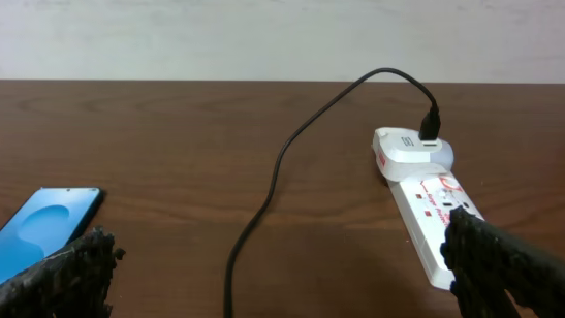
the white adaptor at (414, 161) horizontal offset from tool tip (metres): right 0.144
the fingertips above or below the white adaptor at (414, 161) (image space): below
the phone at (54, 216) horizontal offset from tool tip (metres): left 0.209
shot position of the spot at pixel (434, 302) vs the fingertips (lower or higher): lower
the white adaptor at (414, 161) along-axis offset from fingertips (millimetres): 213
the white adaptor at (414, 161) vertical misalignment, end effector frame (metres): down 0.091
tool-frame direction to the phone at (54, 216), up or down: down
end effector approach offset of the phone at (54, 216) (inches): 7.4
